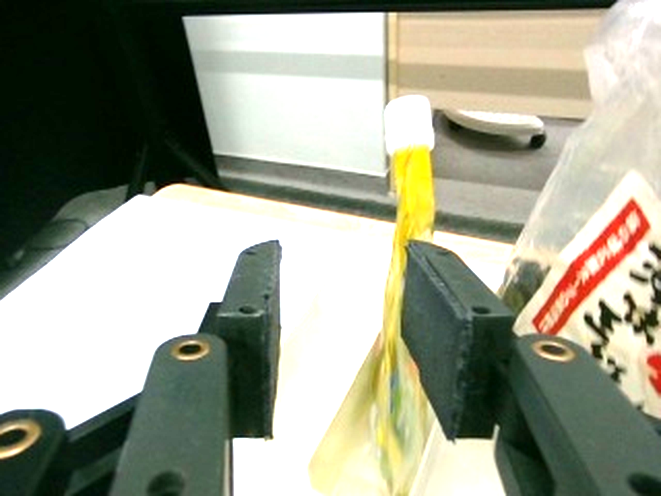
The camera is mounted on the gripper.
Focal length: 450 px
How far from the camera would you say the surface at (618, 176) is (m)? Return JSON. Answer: {"estimate_m": 0.157}
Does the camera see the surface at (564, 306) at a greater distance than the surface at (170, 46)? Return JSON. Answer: {"estimate": false}
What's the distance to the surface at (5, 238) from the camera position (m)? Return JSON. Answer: {"estimate_m": 1.306}
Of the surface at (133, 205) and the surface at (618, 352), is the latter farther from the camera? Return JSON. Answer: {"estimate": false}
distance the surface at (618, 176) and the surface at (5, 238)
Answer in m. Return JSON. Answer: {"estimate_m": 1.587}
